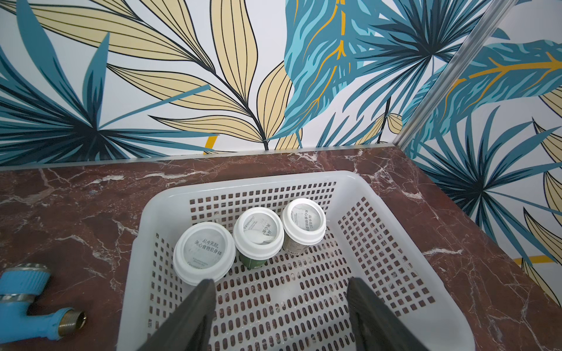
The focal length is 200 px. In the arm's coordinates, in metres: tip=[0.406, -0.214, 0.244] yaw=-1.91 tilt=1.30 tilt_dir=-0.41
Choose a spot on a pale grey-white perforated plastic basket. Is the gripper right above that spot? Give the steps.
Pale grey-white perforated plastic basket: at (282, 304)
Going straight down, the gripper lands: below the picture
Offset right in the picture ≈ 0.060 m
Offset up in the picture ≈ 0.056 m
Picture right, in the arm's axes = (cos(yaw), sin(yaw)) = (cos(-1.91), sin(-1.91)) = (-0.333, -0.943)
Picture up, in the arm's axes = (-sin(yaw), cos(yaw)) = (0.943, -0.333)
Move = offset right · picture right + offset up · picture up = 0.060 · (-0.333, -0.943) + 0.056 · (0.943, -0.333) = (0.033, -0.075) m
Target = tip + move = (0.406, -0.214) + (0.033, -0.075) = (0.439, -0.289) m
Length of the move = √(0.033² + (-0.075)²) = 0.082 m
Lined up (within 0.02 m)? 0.082 ≥ 0.02, so no
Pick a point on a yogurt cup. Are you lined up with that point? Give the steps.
Yogurt cup: at (303, 216)
Going straight down, the gripper lands: below the picture
Offset right in the picture ≈ 0.076 m
Offset up in the picture ≈ 0.153 m
Picture right, in the arm's axes = (cos(yaw), sin(yaw)) = (cos(-1.91), sin(-1.91)) = (-0.333, -0.943)
Picture up, in the arm's axes = (-sin(yaw), cos(yaw)) = (0.943, -0.333)
Move = offset right · picture right + offset up · picture up = 0.076 · (-0.333, -0.943) + 0.153 · (0.943, -0.333) = (0.119, -0.123) m
Target = tip + move = (0.406, -0.214) + (0.119, -0.123) = (0.525, -0.337) m
Length of the move = √(0.119² + (-0.123)²) = 0.171 m
Lined up (within 0.02 m)? 0.171 ≥ 0.02, so no
